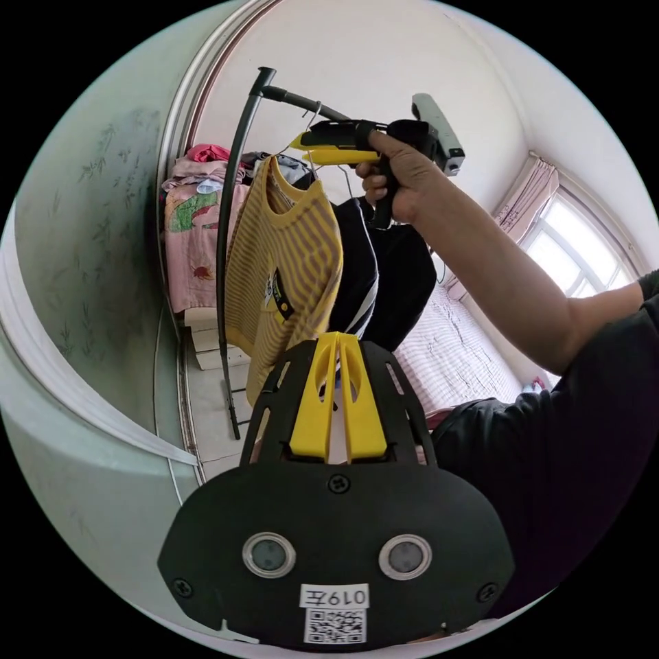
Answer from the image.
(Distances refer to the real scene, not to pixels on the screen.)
measured distance the point at (353, 297) to the point at (221, 449):
119 cm
the point at (225, 329) to the point at (303, 421) dist:
64 cm
depth at the point at (225, 329):
60 cm
camera-to-point at (303, 421) distance:
7 cm
range to the point at (353, 297):
32 cm
depth to the point at (498, 391):
127 cm
d(the point at (395, 250), the point at (498, 391)):
169 cm
farther item, the point at (164, 308) vs the point at (395, 250):
the point at (164, 308)
